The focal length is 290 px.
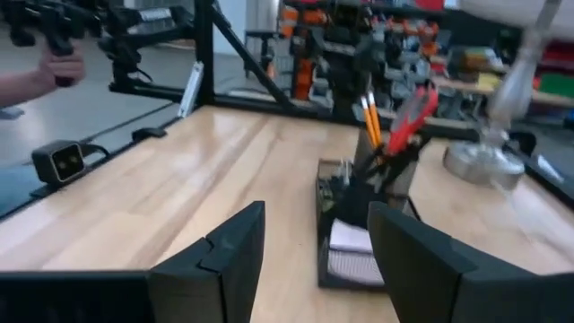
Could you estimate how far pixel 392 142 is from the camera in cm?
37.6

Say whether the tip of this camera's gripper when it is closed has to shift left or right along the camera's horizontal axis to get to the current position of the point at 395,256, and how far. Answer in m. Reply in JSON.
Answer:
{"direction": "right", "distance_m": 0.020}

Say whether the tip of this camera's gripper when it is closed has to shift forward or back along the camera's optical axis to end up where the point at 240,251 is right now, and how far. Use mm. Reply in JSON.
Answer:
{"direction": "back", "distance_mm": 38}

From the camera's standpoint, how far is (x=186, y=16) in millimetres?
742

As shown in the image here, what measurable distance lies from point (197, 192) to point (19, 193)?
0.22 meters

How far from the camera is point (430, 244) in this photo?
0.07m

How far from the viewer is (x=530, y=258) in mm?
339

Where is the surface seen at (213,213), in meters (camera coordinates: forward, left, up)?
(0.364, 0.094, -0.063)

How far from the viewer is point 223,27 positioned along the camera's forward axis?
68.0cm

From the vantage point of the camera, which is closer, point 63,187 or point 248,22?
point 63,187

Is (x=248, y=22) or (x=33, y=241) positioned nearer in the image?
(x=33, y=241)

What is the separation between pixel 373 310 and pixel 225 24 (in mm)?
662

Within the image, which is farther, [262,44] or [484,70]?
[262,44]

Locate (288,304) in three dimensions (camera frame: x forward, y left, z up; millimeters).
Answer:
(257, 0, -126)

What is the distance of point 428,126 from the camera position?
0.72 meters

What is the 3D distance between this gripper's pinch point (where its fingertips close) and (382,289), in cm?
21.1

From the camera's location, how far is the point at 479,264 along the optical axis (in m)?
0.06

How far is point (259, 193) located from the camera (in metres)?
0.41

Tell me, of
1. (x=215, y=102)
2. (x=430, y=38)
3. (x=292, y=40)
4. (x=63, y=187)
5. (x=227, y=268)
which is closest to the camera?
(x=227, y=268)

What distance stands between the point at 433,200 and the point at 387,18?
78.35 inches

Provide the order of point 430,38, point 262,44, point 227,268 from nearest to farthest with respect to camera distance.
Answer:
point 227,268, point 430,38, point 262,44

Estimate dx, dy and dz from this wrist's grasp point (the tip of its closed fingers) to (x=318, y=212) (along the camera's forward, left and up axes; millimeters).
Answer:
(258, -28, -44)

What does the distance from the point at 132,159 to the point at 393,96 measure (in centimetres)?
206.5

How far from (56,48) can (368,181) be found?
608mm

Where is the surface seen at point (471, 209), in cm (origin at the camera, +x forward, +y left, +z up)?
(42.6, -27.2, -6.9)

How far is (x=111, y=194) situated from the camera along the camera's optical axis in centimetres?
37.9

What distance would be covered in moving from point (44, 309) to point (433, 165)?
0.61 m
